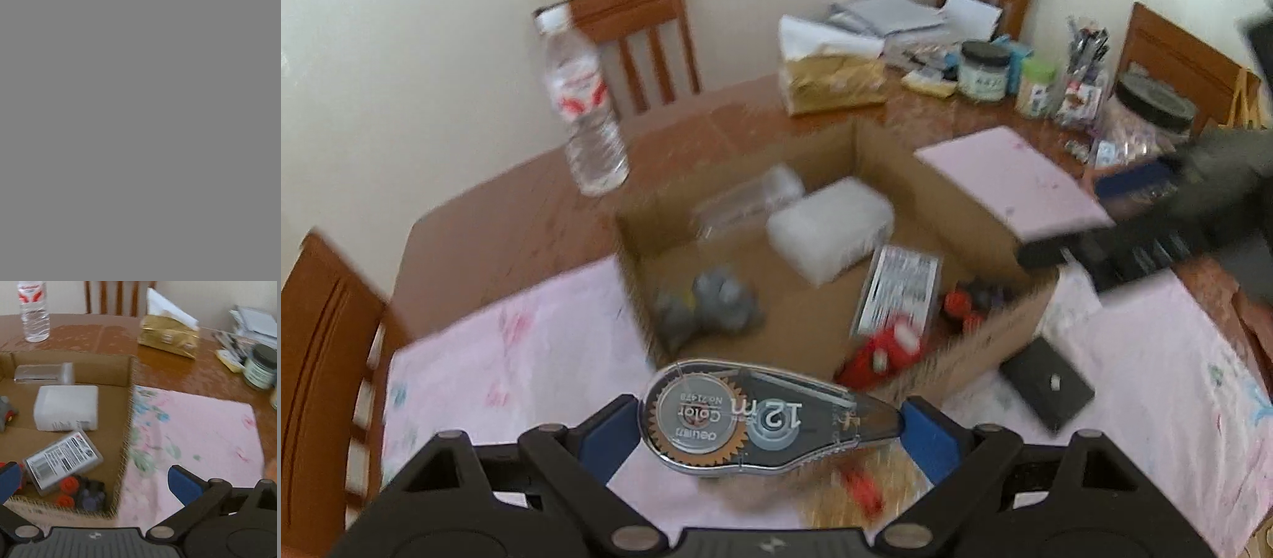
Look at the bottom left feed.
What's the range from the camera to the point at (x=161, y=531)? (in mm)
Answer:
60 millimeters.
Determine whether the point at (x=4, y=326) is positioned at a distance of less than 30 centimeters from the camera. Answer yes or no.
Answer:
No.
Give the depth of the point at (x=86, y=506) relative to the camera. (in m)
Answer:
0.215 meters.
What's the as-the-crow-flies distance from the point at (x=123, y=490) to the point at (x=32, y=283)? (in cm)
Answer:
43.7 centimeters.
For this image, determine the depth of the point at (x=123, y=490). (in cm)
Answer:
27.5 centimeters.
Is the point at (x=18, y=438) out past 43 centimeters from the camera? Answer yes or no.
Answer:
No.
